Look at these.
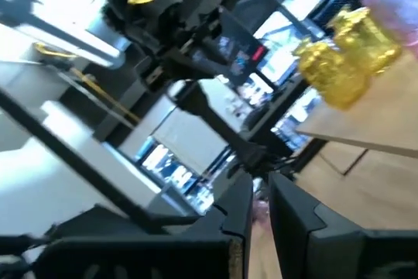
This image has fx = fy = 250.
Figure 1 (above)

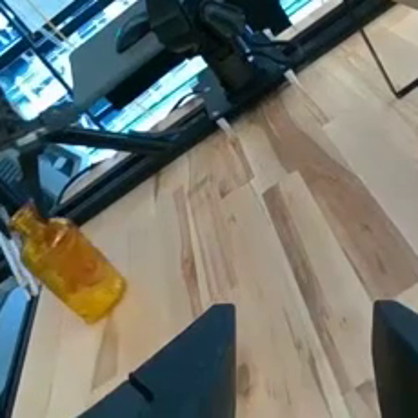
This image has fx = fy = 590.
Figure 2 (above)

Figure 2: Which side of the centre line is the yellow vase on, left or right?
Left

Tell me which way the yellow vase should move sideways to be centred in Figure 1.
Left

